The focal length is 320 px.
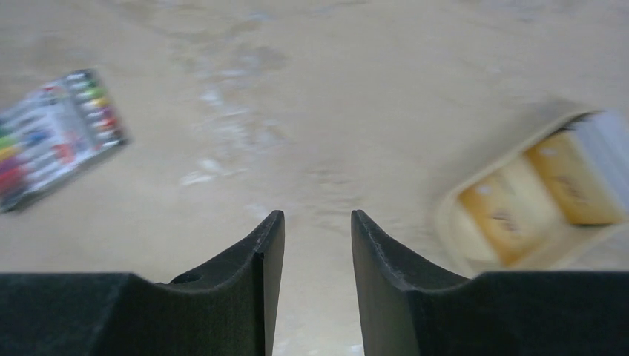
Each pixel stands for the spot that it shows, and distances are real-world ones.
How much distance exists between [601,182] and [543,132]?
0.062m

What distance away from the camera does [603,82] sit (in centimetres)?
32.9

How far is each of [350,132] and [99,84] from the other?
0.899 feet

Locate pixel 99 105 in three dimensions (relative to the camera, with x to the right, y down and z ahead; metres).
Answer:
(-0.230, -0.081, 0.331)

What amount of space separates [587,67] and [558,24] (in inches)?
2.14

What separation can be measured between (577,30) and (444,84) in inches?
6.04

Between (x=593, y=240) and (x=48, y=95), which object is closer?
(x=593, y=240)

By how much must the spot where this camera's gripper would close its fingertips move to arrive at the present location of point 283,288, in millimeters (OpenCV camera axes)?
(-35, 88, 167)

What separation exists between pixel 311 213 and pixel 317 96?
12.1 cm

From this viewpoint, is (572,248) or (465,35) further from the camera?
(465,35)

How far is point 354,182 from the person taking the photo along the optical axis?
0.325m

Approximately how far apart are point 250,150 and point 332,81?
11.1 cm

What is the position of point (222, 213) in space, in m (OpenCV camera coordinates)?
(-0.099, 0.030, 0.325)

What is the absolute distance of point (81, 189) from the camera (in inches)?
13.05

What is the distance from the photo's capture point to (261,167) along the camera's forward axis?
0.329 m

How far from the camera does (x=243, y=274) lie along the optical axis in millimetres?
77

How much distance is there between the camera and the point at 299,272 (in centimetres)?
31.8

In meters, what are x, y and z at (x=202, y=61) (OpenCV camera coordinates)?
(-0.126, -0.131, 0.342)

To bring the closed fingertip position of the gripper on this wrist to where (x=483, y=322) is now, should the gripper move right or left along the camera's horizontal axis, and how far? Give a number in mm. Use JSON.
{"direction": "right", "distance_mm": 20}

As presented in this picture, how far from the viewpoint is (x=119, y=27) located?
348mm

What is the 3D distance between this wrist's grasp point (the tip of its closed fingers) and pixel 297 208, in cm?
17.6

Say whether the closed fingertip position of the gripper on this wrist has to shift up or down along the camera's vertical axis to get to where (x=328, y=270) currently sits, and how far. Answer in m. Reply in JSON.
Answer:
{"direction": "down", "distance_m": 0.070}

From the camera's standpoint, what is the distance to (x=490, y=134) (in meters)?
0.326

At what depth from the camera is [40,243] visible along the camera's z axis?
0.327 meters
